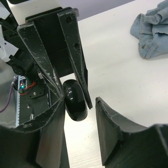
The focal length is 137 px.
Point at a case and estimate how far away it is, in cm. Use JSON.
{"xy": [75, 101], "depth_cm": 14.7}
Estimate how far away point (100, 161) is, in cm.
35.5
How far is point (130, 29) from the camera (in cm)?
54.4
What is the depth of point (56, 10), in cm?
16.9
